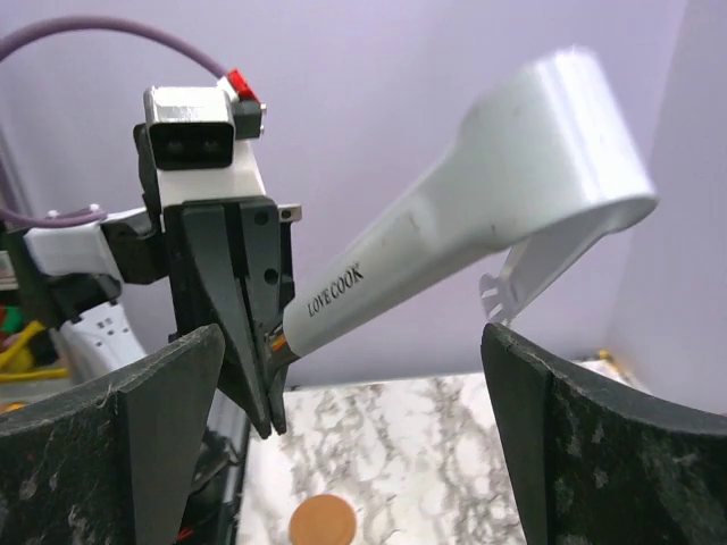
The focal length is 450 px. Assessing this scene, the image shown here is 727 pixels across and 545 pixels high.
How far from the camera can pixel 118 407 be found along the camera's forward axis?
0.304 feet

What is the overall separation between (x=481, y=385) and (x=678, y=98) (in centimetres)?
59.7

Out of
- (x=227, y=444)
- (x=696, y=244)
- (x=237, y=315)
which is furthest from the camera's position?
(x=696, y=244)

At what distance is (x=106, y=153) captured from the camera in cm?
66.7

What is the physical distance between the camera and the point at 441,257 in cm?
8.5

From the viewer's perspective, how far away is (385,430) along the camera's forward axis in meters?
0.755

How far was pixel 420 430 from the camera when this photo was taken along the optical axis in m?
0.754

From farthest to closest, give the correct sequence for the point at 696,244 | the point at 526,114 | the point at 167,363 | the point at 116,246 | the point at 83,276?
1. the point at 696,244
2. the point at 83,276
3. the point at 116,246
4. the point at 167,363
5. the point at 526,114

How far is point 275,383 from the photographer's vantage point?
216mm

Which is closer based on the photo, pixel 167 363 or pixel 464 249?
pixel 464 249

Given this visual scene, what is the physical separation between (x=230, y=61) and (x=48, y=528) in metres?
0.672

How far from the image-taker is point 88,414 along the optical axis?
0.271 ft

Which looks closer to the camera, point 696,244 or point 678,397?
point 696,244

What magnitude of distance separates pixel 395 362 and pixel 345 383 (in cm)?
11.0

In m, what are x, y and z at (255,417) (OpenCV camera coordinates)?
(-0.054, 0.068, 0.214)

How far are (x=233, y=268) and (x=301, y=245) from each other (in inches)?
20.67

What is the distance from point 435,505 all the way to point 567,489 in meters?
0.612

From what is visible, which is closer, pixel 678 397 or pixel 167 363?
pixel 167 363

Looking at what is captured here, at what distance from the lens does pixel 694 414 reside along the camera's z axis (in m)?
0.070

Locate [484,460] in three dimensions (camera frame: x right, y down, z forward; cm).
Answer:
(18.5, 29.1, 69.8)

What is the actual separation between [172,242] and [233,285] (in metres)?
0.043

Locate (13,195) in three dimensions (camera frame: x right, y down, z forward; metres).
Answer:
(-0.528, -0.119, 0.656)

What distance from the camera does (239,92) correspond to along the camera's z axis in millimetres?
248
